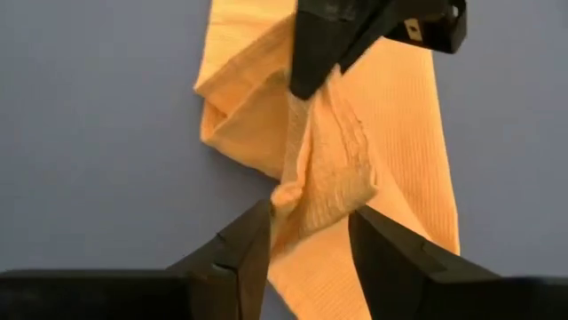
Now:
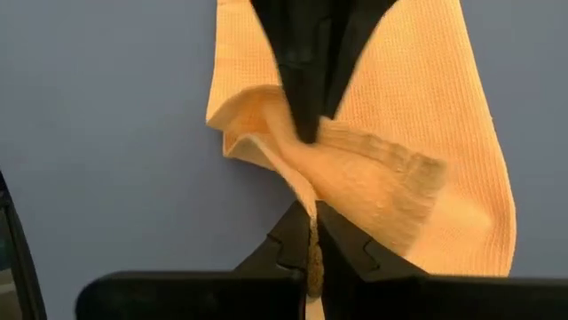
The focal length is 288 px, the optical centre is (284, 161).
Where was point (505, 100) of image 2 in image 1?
[463, 153]
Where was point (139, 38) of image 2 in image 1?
[127, 44]
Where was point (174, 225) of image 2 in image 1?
[136, 238]
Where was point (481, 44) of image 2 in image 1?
[448, 99]
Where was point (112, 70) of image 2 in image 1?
[93, 72]
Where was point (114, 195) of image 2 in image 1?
[77, 200]
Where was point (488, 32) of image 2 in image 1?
[455, 89]
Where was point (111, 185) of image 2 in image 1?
[75, 189]
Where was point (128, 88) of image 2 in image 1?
[107, 92]
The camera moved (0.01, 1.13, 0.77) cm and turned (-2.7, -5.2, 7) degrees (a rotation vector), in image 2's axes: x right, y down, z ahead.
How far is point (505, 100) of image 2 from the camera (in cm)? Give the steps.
Same point in image 1: (463, 153)
Lens distortion: small
With the camera's turn undone = (463, 153) rotated by (2.7, 5.2, -7) degrees = (499, 114)
Shift in y = 114 - 100 = 14 px
Pixels from centre = 114 - 161 = -47 px
Depth = (focal length · move down - pixels from centre · move ahead) / shift = (288 · 1.13 - (-47) · 0.77) / 14 = (325.44 - (-36.19)) / 14 = 361.63 / 14 = 25.8 cm
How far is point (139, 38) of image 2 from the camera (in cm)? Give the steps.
Same point in image 1: (127, 44)
Lens distortion: small
With the camera's turn undone = (127, 44) rotated by (2.7, 5.2, -7) degrees = (144, 52)
Shift in y = 52 - 38 = 14 px
Pixels from centre = 52 - 161 = -109 px
Depth = (focal length · move down - pixels from centre · move ahead) / shift = (288 · 1.13 - (-109) · 0.77) / 14 = (325.44 - (-83.93)) / 14 = 409.37 / 14 = 29.2 cm
